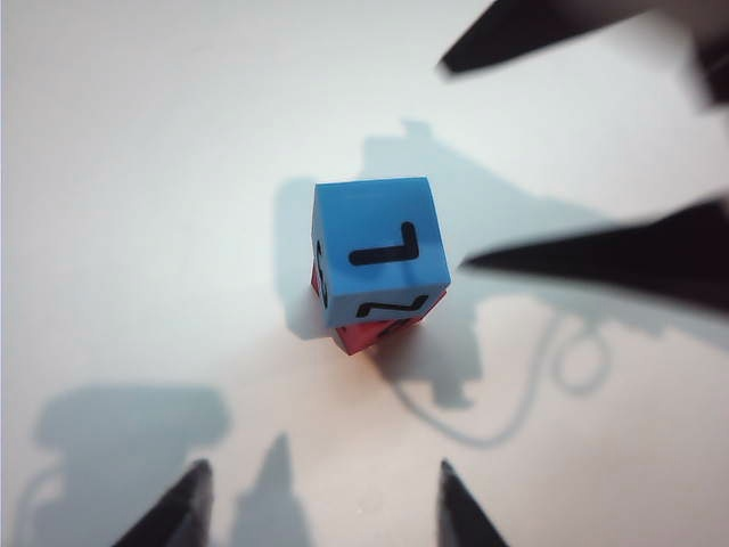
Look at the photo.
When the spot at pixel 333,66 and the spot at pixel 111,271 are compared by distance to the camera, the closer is the spot at pixel 111,271.
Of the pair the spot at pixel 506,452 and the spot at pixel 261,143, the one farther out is the spot at pixel 261,143.
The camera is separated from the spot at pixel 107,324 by 0.28 m.
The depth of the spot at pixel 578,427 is 0.31 m.
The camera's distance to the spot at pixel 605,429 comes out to 0.31 m.
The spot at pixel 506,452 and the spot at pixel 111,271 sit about 0.25 m from each other.
